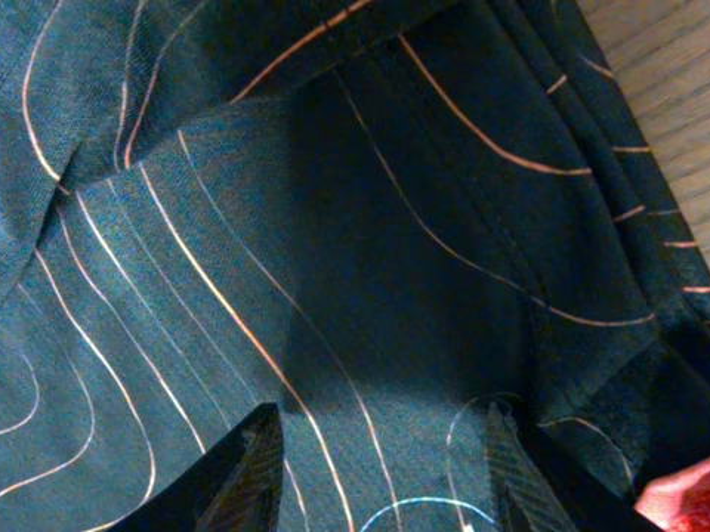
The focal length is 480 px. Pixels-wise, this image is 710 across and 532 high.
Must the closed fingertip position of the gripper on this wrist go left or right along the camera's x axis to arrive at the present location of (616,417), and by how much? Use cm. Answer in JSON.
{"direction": "right", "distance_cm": 4.3}

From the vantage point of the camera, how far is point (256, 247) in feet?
0.317

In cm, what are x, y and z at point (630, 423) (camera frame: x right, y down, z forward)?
(5.1, 2.9, 8.6)

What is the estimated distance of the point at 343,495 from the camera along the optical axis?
0.109m

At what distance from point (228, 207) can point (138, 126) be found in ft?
0.076

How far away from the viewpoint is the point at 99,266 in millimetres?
108

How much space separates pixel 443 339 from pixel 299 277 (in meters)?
0.031

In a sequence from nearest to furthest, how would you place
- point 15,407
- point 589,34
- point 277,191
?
point 589,34
point 277,191
point 15,407

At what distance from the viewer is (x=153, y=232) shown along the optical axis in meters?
0.102

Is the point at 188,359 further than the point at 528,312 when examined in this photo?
Yes

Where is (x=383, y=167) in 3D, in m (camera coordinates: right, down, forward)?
(0.005, -0.018, 0.086)

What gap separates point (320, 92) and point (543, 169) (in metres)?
0.041

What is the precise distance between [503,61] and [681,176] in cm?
3.4

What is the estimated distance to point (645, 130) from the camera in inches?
2.90

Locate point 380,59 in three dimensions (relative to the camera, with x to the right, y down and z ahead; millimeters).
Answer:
(4, -35, 80)

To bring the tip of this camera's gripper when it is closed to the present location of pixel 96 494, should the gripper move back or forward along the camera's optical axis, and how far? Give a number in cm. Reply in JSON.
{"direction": "forward", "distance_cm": 3.8}

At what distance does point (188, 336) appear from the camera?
108 millimetres

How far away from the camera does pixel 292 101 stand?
8.7 centimetres

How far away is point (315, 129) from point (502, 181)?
0.113 feet

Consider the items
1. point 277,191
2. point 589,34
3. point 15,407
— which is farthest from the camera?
point 15,407

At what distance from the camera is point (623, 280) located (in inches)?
3.13

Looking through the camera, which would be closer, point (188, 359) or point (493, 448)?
point (493, 448)

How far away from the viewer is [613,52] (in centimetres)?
7.2

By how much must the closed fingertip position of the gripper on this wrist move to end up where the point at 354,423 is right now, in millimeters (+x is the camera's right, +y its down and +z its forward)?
(-5, -1, 8)

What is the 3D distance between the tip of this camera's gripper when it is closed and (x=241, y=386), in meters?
0.034

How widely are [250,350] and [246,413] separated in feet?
0.052
